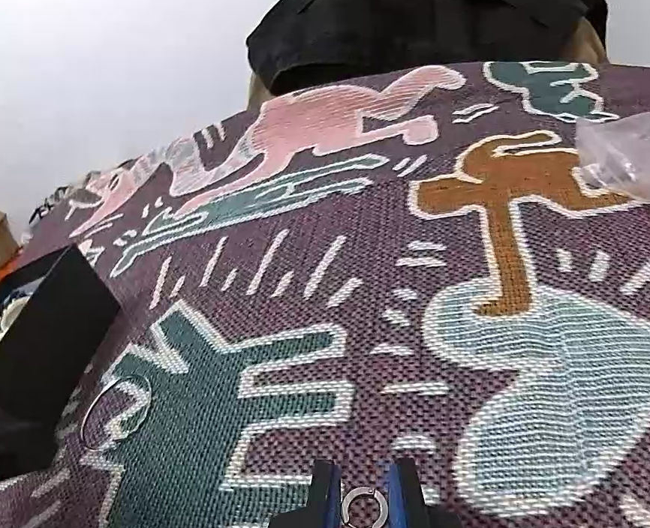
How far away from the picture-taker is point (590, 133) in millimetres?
219

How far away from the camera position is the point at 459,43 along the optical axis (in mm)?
522

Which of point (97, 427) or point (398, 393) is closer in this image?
point (398, 393)

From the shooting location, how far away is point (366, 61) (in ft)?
1.951

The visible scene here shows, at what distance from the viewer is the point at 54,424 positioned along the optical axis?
23.0 centimetres

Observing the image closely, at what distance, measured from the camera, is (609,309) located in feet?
0.546

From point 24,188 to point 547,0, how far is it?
95.00 inches

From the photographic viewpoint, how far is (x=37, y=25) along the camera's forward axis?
152.1cm

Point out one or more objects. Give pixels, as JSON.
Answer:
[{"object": "small silver ring", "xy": [361, 508]}]

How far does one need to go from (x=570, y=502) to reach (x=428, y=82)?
0.380 m

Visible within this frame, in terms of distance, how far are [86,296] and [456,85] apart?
0.347 metres

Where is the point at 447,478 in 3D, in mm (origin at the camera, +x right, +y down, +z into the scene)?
(40, 69, 135)

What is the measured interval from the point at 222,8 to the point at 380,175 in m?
1.543

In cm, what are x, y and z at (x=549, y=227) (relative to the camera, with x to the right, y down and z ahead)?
(11.5, -2.3, 22.0)

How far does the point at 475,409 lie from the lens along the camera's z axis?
15.4 cm

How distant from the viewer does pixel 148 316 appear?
283 mm

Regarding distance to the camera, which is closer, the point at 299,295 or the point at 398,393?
the point at 398,393

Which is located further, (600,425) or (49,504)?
(49,504)
